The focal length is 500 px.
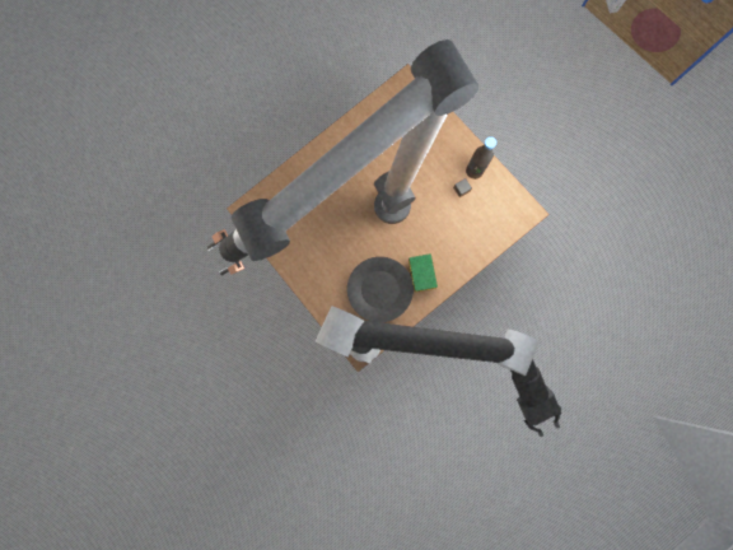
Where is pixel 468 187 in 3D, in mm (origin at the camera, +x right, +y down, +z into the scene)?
(333, -284, 1670)

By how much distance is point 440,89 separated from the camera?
94.2 cm

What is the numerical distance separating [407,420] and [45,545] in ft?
5.52

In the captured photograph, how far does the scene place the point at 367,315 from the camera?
1.64 meters

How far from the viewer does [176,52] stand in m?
2.48

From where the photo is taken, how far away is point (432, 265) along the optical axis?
1.64m

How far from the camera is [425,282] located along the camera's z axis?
1.63 meters

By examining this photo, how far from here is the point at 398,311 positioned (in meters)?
1.64

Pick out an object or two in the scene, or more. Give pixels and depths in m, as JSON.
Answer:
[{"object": "sponge", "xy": [423, 273], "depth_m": 1.632}, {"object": "plate", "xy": [379, 289], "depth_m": 1.659}, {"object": "bottle", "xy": [481, 159], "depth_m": 1.566}]

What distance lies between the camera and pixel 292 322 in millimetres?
2269

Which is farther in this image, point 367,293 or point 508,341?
point 367,293

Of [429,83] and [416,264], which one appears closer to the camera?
[429,83]

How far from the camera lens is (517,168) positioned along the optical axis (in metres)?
2.37

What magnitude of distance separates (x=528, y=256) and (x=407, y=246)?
2.804 feet

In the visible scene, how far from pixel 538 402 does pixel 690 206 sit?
1.58 meters

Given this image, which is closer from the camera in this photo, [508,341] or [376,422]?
[508,341]

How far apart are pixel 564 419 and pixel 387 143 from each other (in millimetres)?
1684

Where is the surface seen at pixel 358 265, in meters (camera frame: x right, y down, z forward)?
(-0.027, -0.031, 1.659)
